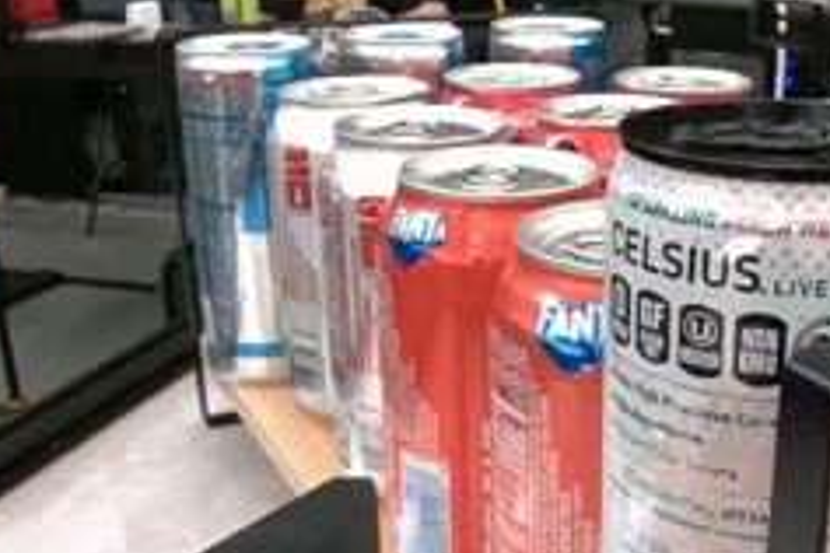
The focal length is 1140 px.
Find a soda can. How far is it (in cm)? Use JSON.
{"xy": [236, 68], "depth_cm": 41.8}
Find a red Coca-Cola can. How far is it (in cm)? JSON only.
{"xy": [471, 190], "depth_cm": 28.2}
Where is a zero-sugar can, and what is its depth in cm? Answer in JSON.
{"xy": [548, 327], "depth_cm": 22.9}
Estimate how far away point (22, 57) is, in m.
2.029
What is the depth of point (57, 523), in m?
0.442
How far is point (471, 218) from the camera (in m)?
0.273
